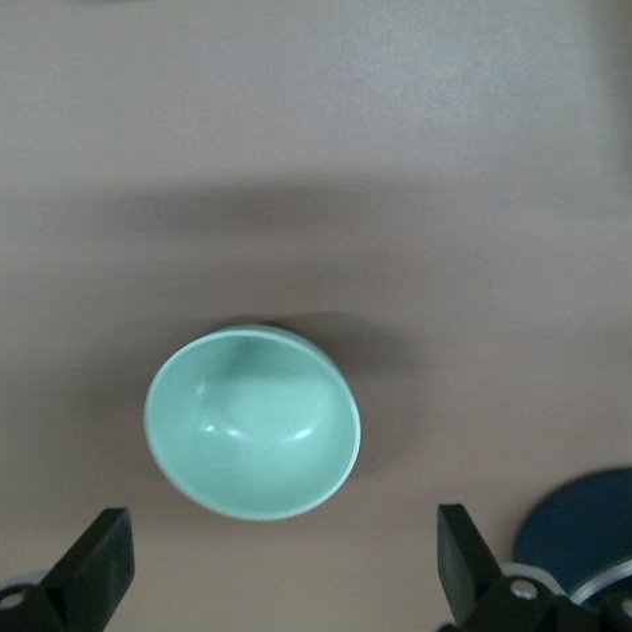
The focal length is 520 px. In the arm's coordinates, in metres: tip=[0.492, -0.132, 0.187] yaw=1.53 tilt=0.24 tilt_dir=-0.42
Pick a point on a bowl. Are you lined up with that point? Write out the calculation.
Bowl: at (251, 423)
Spot straight below the gripper: (327, 316)
Error right in the picture: about -0.055 m
Error up in the picture: about -0.082 m
Picture right, in the arm's axes = (cos(yaw), sin(yaw)) = (cos(1.53), sin(1.53)) = (0.041, 0.999)
Picture up, in the arm's axes = (-sin(yaw), cos(yaw)) = (-0.999, 0.041)
Move = error right * picture right + error up * picture up = -0.055 * (0.041, 0.999) + (-0.082) * (-0.999, 0.041) = (0.080, -0.058) m
Target = tip + move = (0.492, -0.132) + (0.080, -0.058) = (0.572, -0.190) m
Length of the move = sqrt(0.080^2 + (-0.058)^2) = 0.099 m
Lined up (within 0.02 m)? 0.099 >= 0.02, so no
